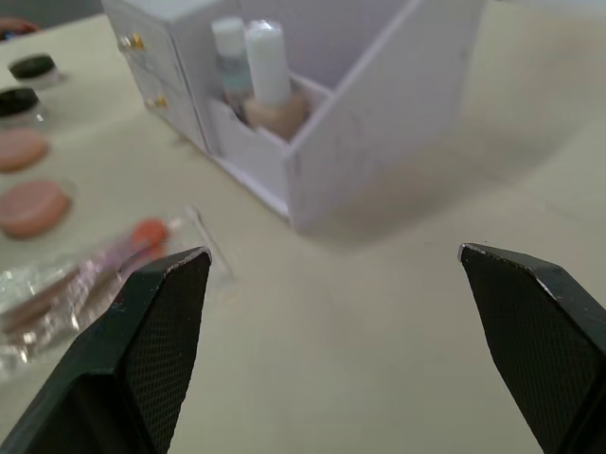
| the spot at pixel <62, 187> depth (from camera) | 34 cm |
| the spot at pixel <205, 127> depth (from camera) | 31 cm |
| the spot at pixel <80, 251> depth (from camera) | 28 cm |
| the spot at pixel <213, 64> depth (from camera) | 28 cm |
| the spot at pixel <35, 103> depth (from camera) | 43 cm |
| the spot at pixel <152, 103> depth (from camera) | 38 cm |
